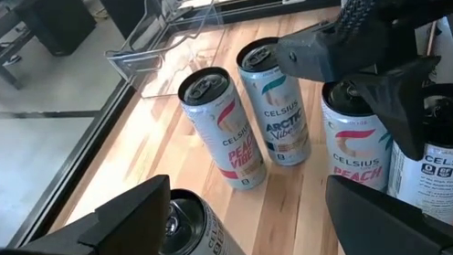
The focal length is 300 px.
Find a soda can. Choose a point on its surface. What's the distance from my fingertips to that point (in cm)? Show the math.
Where the fingertips would meet: pixel (253, 189), depth ≈ 11.0 cm
Soda can: pixel (208, 94), depth ≈ 28.0 cm
Ahead = object depth - fingertip depth = 28.0 - 11.0 = 17.0 cm
Right of the fingertips ≈ -2.6 cm
Down from the fingertips ≈ -6.0 cm
Total distance = √(ahead² + right² + down²) = √(17.0² + (-2.6)² + (-6.0)²) = 18.2 cm
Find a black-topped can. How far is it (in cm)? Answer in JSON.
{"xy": [358, 139], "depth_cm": 21.9}
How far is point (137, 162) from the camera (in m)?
0.481
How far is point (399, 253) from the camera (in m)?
0.069
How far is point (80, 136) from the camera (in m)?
2.199
